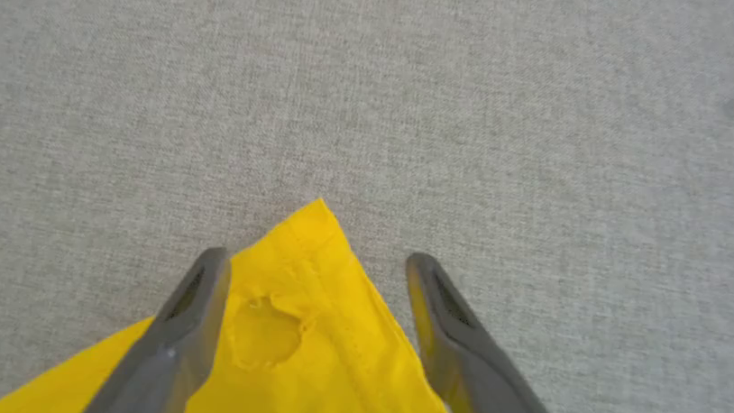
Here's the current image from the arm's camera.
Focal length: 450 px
Distance of pixel (362, 334) relative to pixel (50, 137)?
A. 112 mm
B. 58 mm
A
Distance of pixel (350, 325) relative to pixel (513, 41)?
A. 18 mm
B. 114 mm
C. 34 mm
D. 62 mm
B
Distance of pixel (573, 311) relative to pixel (637, 222)?
A. 37 mm
B. 25 mm
A
what is distance of pixel (50, 137) to the camera
A. 127 mm
B. 87 mm
A
Depth estimate for pixel (350, 325), please.
A. 235 mm
B. 905 mm
C. 120 mm
D. 462 mm
C
Out of pixel (362, 334) and pixel (513, 41), which one is the farther away?
A. pixel (513, 41)
B. pixel (362, 334)
A
Depth reading at pixel (731, 321)?
A. 145 mm
B. 75 mm
A
From the camera, how far is pixel (573, 311)?
A. 137 mm
B. 210 mm
C. 321 mm
D. 90 mm
A
